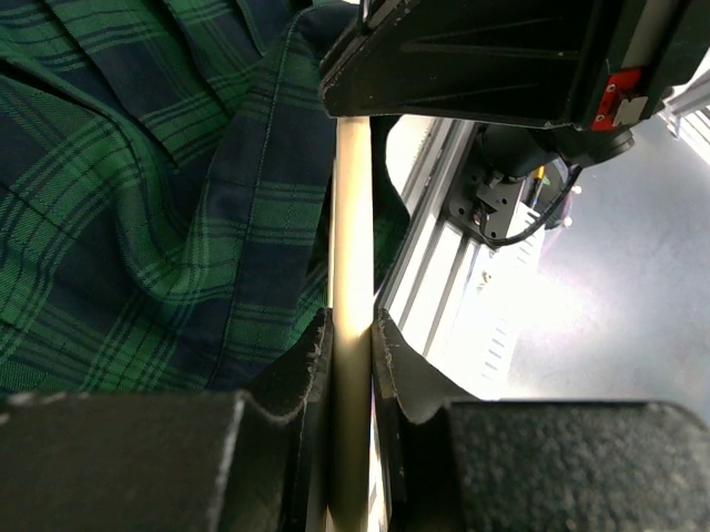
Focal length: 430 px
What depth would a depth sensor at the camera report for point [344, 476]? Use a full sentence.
The camera's distance to point [344, 476] comes out to 4.3 inches.

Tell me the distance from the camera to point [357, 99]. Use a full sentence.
The depth at point [357, 99] is 5.6 inches.

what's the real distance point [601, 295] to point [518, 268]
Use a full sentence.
The Euclidean distance from point [601, 295] to point [518, 268] measures 4.8 inches.

